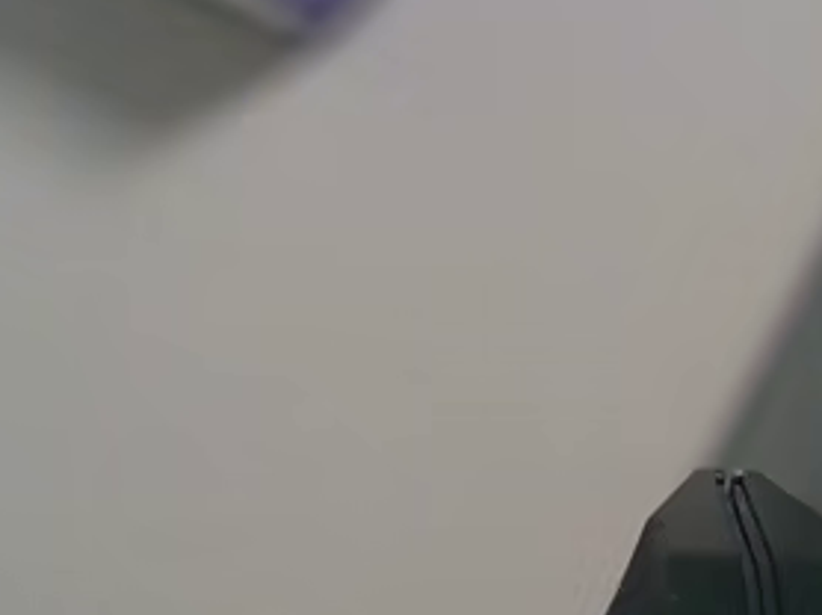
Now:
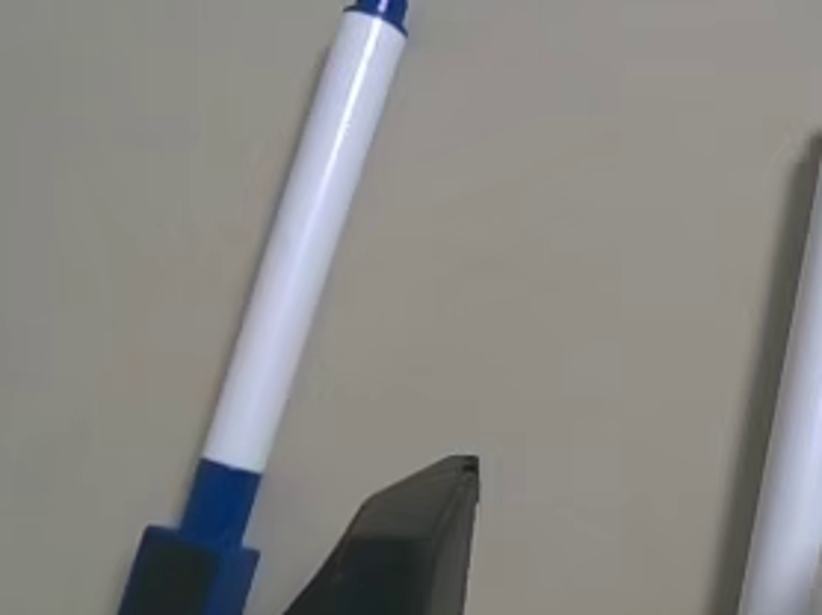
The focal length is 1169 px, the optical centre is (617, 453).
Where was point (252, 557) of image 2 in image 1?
out of view
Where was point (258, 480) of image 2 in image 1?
out of view
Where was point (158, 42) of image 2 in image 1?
out of view
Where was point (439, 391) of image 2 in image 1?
out of view
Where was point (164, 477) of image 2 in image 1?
out of view
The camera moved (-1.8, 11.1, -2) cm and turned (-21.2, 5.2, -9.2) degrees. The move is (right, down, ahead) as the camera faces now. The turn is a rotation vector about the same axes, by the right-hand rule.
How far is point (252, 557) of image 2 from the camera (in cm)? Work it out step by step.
Match in image 1: out of view, so can't triangulate
Depth by eye ≈ 18.0 cm
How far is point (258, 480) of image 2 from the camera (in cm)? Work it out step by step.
Match in image 1: out of view, so can't triangulate
Depth by eye ≈ 18.2 cm
